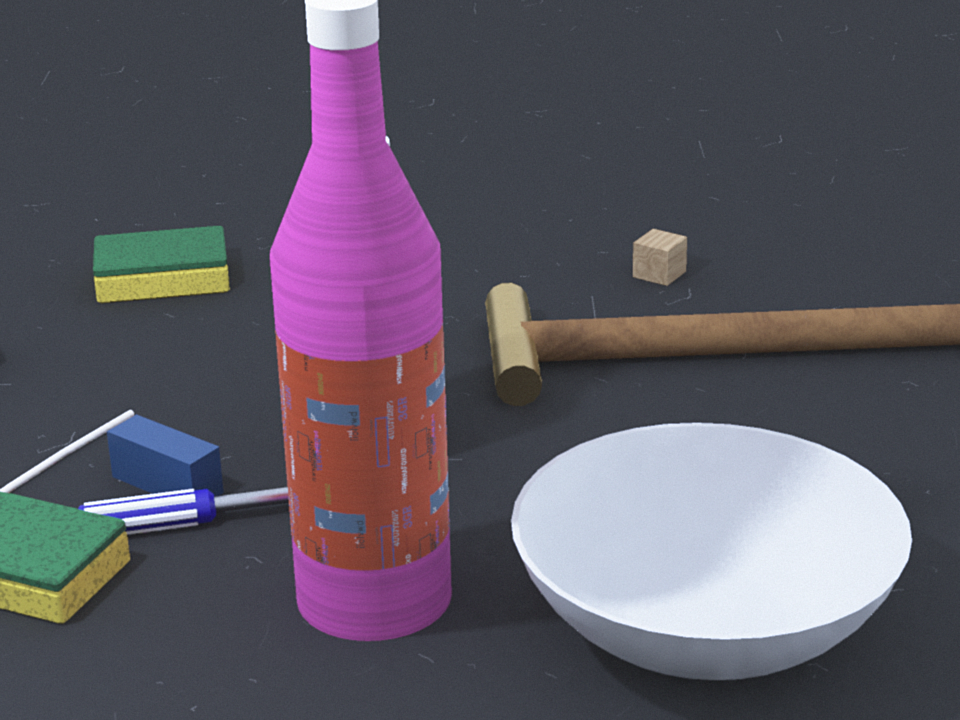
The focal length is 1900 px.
the hammer at [693, 335] distance to camera (inches): 44.7
closer one (the bottle at [360, 357], the sponge at [160, 264]): bottle
the bowl at [710, 546] z-depth (inches): 37.5
the spot at [642, 345] distance to camera (inches): 44.7
